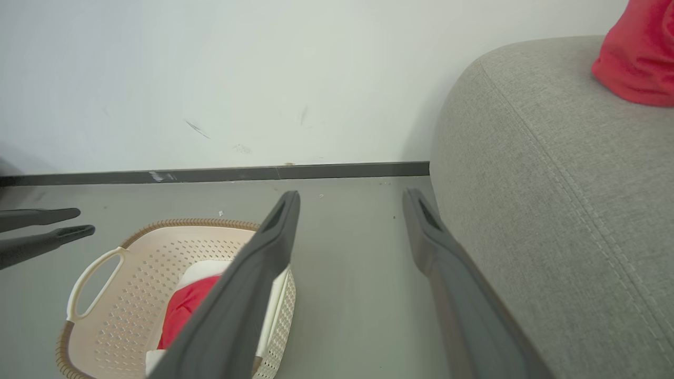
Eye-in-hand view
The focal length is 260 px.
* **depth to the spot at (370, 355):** 41.8 cm.
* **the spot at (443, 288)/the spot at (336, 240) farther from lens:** The spot at (336, 240).
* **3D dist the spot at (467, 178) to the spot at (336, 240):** 32.5 cm.
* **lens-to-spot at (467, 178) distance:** 31.3 cm.
